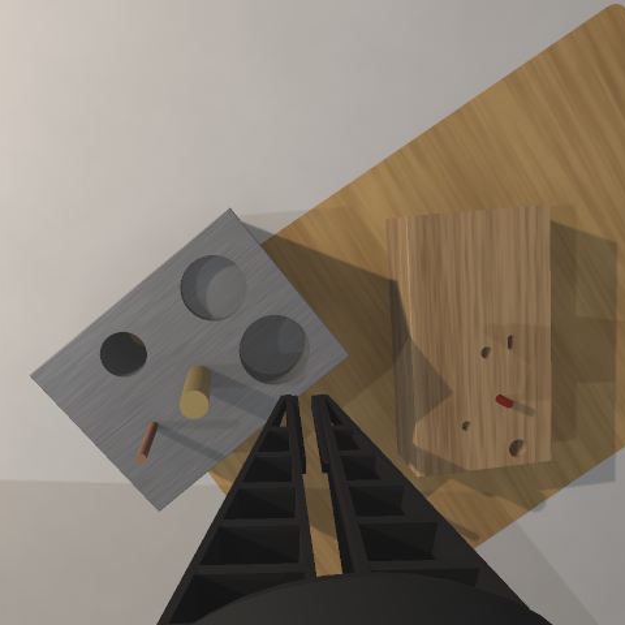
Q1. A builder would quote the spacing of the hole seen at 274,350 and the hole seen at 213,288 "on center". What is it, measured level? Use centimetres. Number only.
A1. 4.1

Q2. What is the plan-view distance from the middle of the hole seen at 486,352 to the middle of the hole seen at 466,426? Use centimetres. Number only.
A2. 4.4

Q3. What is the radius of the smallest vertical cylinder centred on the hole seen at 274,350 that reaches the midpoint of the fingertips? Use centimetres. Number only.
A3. 0.2

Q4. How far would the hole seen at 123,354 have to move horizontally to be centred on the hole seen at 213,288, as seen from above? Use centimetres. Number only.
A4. 5.2

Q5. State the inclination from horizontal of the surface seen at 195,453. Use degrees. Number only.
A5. 0

